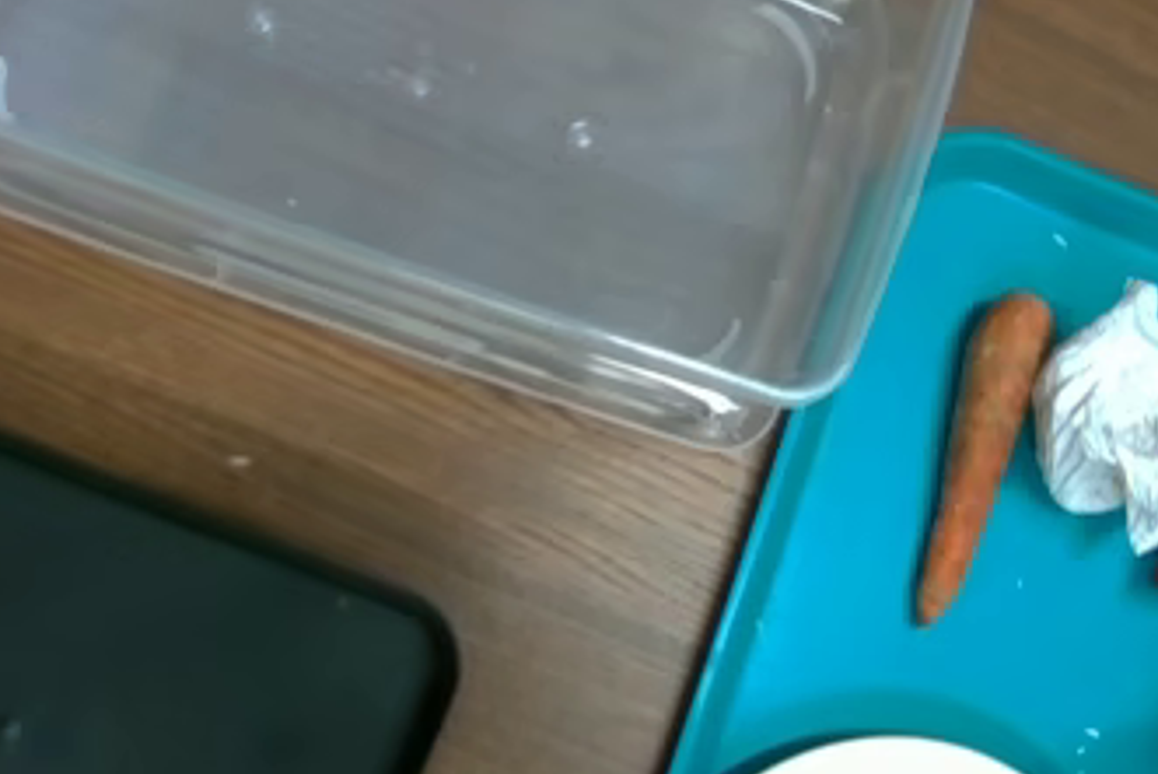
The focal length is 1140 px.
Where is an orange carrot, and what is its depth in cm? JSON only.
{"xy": [1009, 341], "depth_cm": 40.9}
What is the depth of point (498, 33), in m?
0.411
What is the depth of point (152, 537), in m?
0.386
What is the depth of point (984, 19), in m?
0.446
